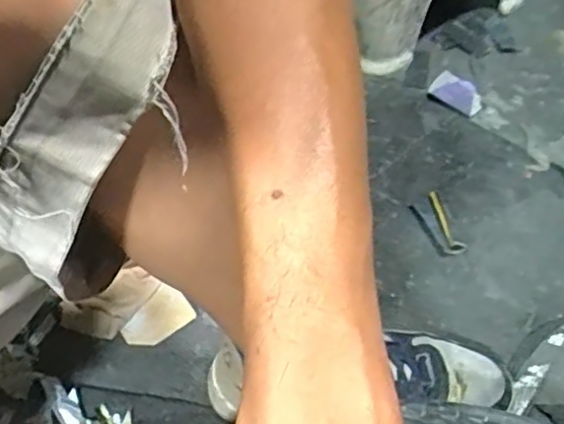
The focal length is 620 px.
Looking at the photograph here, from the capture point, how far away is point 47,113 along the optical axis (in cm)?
23.8

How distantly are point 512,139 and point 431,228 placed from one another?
0.173 meters

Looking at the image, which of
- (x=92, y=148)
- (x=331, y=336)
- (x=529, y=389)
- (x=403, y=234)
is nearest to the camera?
(x=331, y=336)

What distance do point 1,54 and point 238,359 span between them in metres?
0.351

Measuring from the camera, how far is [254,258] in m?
0.204

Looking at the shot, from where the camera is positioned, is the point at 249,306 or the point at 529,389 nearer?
the point at 249,306

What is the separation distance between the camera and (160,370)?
0.605 meters

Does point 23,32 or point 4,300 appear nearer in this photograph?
point 23,32

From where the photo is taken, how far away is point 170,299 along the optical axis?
0.641 meters

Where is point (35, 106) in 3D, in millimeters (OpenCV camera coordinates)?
(-93, -40, 236)

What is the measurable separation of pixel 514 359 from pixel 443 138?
0.944 ft

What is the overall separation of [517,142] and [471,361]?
1.046 feet

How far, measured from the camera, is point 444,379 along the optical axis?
548mm

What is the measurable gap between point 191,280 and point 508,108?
57.7 cm

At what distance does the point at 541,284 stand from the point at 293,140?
526 millimetres

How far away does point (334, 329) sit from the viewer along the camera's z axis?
20.0 cm

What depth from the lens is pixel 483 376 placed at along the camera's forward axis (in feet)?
1.819

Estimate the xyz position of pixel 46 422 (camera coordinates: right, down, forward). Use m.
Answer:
(-0.214, 0.191, 0.567)

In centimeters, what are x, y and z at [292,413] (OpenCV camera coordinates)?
(0.3, 6.1, 19.0)

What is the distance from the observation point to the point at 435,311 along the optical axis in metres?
0.648

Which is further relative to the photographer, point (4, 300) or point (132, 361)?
point (132, 361)

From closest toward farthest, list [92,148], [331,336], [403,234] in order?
[331,336]
[92,148]
[403,234]

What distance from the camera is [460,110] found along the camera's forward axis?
0.793 m
